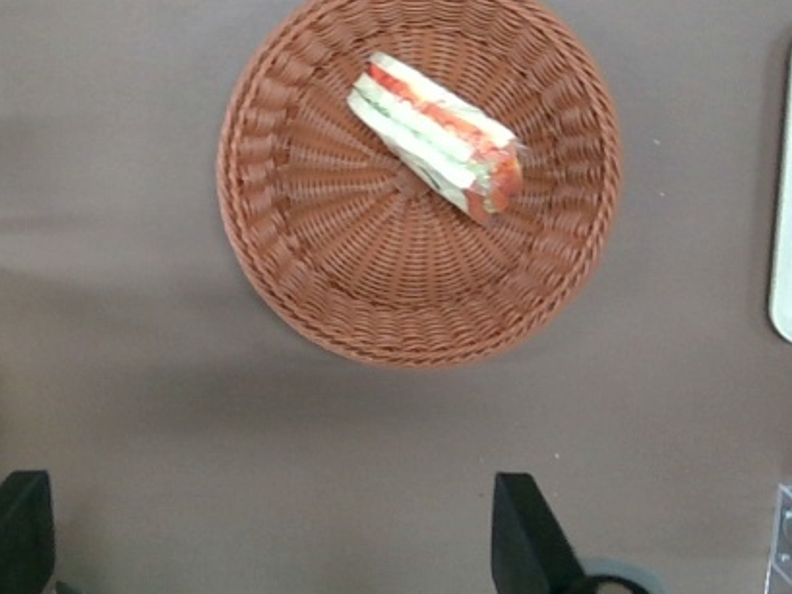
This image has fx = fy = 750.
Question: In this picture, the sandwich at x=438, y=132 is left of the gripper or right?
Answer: Right.

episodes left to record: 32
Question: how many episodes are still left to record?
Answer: there are 32 episodes left to record.

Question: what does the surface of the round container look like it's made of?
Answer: it looks like woven wicker or a plastic imitation of it.

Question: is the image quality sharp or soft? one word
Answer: soft

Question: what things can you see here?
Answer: woven basket, wrapped sandwich, black gripper fingers, pale object at the right edge

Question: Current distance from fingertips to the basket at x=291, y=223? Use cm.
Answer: ~43.5 cm.

